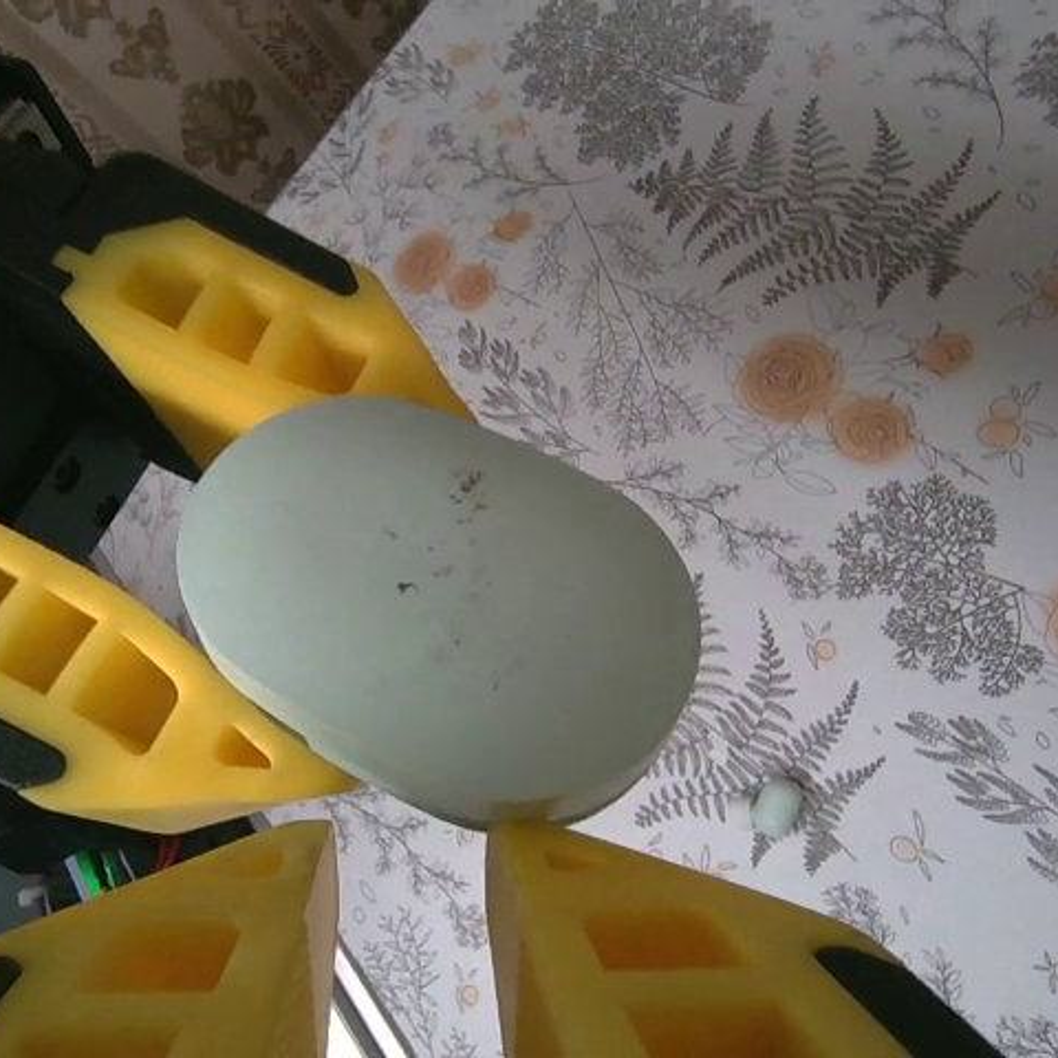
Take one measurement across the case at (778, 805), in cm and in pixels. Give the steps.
Real size ≈ 2.3 cm
Endpoints: (778, 776), (778, 838)
Size in pixels = 838 - 776 = 62 px
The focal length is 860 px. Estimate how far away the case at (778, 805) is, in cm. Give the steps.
Distance from the camera = focal length · real size / size in pixels = 860 · 2.3 / 62 = 31.9 cm
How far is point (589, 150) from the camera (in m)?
0.455
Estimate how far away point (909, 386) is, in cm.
34.0
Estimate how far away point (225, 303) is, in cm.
11.9
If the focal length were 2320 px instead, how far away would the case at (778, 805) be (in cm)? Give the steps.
Distance from the camera = focal length · real size / size in pixels = 2320 · 2.3 / 62 = 86.1 cm
